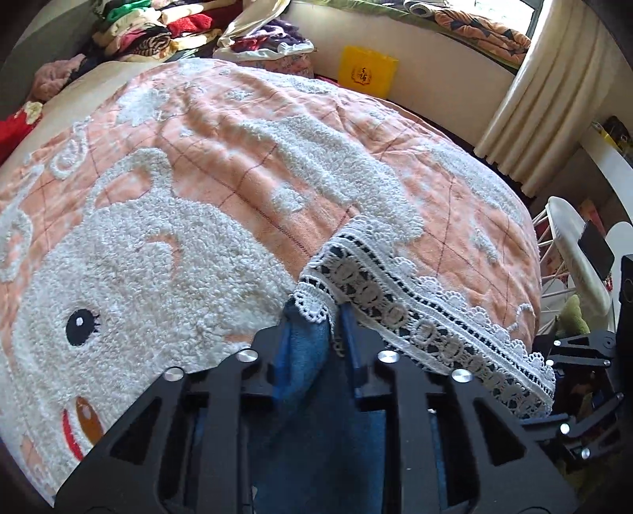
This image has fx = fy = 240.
Checking: how far is the point at (x=136, y=362) from the point at (x=432, y=271)? In millimeters, please. Answer: 174 mm
In this image, is the point at (x=200, y=300) over 70 mm away from the camera? Answer: yes
How far are the point at (x=402, y=359) and the point at (x=179, y=203) from each other? In millimeters, please. Answer: 152 mm
